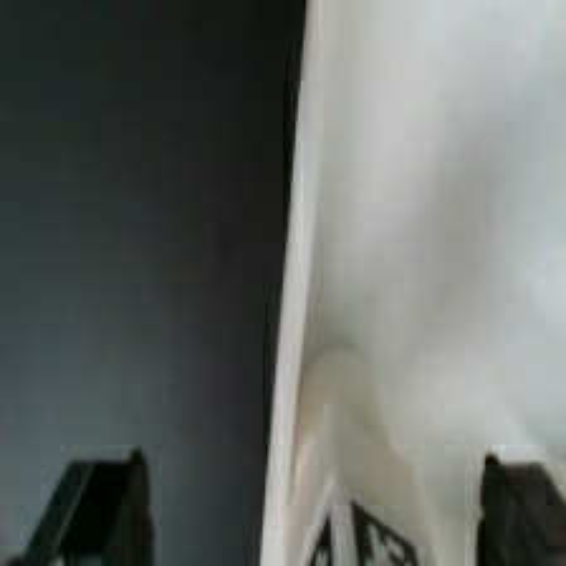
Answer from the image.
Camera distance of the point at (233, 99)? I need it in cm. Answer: I'd say 13.4 centimeters.
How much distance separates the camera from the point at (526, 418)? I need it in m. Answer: Looks like 0.155 meters.
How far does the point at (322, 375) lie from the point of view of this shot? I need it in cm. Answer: Around 14.3 centimeters.
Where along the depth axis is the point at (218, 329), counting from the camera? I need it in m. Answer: Around 0.152 meters.
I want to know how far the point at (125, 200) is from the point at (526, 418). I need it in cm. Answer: Best guess: 15.8 centimeters.
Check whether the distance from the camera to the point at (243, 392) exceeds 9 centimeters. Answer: Yes.
